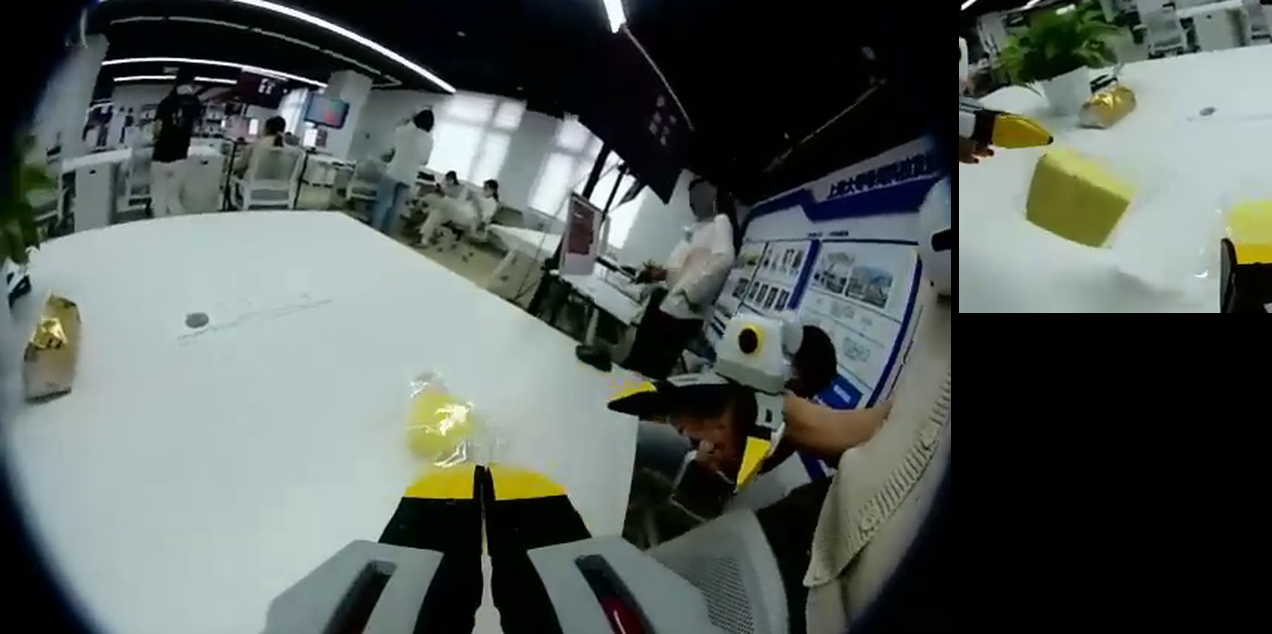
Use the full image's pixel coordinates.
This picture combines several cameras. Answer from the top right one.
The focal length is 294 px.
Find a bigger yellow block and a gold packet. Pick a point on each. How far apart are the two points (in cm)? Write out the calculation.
Bigger yellow block: at (1077, 195), depth ≈ 23.6 cm
Gold packet: at (1108, 106), depth ≈ 70.9 cm
Difference in the image plane ≈ 11.8 cm
Depth difference = 70.9 - 23.6 = 47.3 cm
Straight-line distance = sqrt(difference in the image plane^2 + depth difference^2) = sqrt(11.8^2 + 47.3^2) = 48.7 cm
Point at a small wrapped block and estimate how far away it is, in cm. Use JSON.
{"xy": [1261, 219], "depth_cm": 23.3}
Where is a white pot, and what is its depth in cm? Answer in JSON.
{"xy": [1066, 91], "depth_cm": 87.9}
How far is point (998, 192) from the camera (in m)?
0.58
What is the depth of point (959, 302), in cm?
30.5
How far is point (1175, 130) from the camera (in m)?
0.57
